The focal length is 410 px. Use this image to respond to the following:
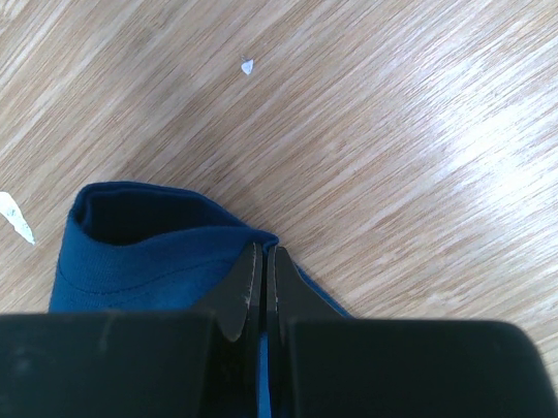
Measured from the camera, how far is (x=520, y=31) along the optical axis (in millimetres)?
120

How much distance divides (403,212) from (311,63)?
0.06 meters

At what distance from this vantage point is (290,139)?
140 mm

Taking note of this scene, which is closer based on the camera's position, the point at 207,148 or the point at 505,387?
the point at 505,387

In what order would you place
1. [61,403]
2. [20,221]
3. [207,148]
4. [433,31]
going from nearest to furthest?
[61,403]
[433,31]
[207,148]
[20,221]

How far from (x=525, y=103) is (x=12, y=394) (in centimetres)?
14.4

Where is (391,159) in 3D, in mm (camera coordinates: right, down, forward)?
(38, -17, 137)

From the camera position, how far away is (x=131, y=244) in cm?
15.2

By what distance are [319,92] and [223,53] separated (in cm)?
3.4

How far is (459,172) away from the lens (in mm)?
135

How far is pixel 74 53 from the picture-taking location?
141mm

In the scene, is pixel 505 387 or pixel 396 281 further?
pixel 396 281

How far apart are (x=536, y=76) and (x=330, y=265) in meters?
0.09

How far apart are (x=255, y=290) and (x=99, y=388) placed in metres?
0.07

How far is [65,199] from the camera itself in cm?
16.0

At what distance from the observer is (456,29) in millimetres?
122

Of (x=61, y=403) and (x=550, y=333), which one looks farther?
(x=550, y=333)

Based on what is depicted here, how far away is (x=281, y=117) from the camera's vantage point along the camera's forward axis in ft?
0.45

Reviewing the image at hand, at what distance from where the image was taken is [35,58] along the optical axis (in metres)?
0.14

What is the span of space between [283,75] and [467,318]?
111 millimetres

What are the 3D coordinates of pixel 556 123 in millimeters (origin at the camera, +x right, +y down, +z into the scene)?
(87, -27, 126)

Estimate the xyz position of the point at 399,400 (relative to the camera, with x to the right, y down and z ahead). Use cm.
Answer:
(0.9, 1.5, 3.1)

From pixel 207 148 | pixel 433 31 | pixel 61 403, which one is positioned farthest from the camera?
pixel 207 148
